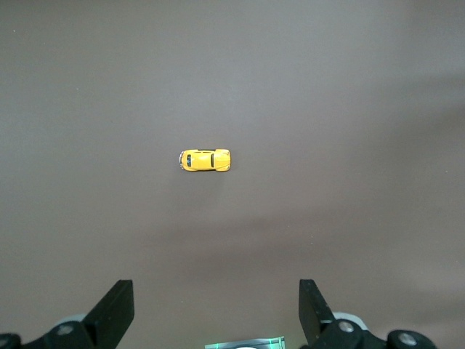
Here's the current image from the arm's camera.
Please, the length of the yellow beetle car at (192, 159)?
Options: 4.3 in | 6.3 in | 9.3 in
4.3 in
Wider than 3 in? I mean the yellow beetle car at (192, 159).
Options: No | Yes
No
